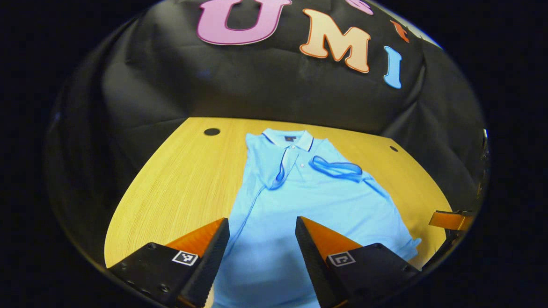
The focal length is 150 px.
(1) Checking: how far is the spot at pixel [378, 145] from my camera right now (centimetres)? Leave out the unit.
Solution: 56.9
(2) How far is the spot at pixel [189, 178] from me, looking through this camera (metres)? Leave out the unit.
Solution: 0.255
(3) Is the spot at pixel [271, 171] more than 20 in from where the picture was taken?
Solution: no
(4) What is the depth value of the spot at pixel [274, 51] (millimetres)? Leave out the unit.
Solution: 397
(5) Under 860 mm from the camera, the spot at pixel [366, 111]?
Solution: yes
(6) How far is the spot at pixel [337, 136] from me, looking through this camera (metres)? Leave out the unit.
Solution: 0.548
